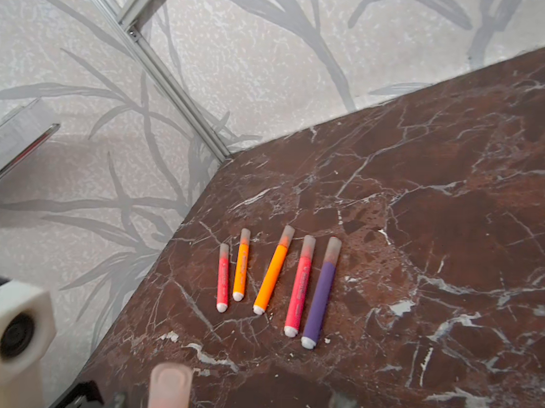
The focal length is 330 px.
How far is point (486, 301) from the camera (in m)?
0.27
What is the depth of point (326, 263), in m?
0.39
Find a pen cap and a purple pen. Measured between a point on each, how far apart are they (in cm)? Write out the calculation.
Pen cap: at (171, 377), depth: about 12.4 cm
Purple pen: at (321, 295), depth: about 36.9 cm
Difference in the image plane: about 13.0 cm
Depth difference = 36.9 - 12.4 = 24.5 cm
Distance = sqrt(difference in the image plane^2 + depth difference^2) = sqrt(13.0^2 + 24.5^2) = 27.7 cm
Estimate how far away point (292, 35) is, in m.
0.61
